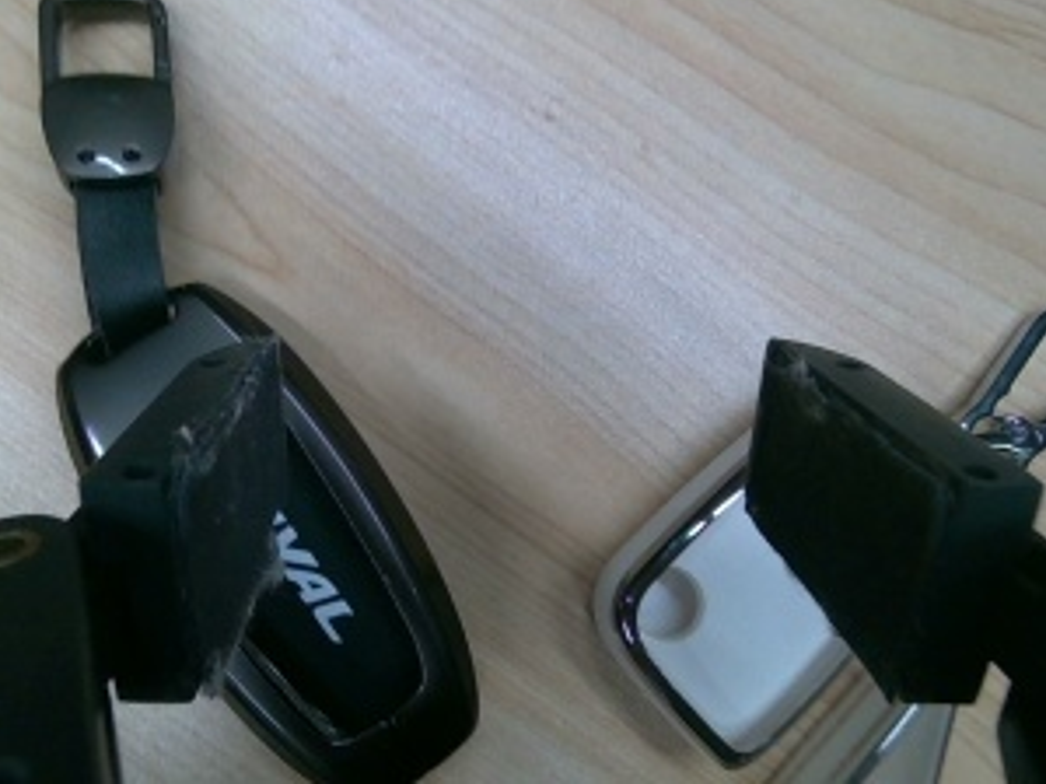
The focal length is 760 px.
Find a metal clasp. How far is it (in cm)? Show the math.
Location: (106, 110)
Edges: (44, 86), (170, 79)
Apparent size = sqrt((170 - 44)**2 + (86 - 79)**2) = 126 px
Real size ~ 1.9 cm
Distance from the camera = focal length * real size / apparent size = 760 * 1.9 / 126 = 11.5 cm
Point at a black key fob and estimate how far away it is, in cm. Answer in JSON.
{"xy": [351, 691], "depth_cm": 12.1}
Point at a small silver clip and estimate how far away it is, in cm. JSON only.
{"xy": [1033, 432], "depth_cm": 15.1}
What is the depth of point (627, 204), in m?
0.149
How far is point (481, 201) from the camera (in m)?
0.146
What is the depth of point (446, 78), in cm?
14.7
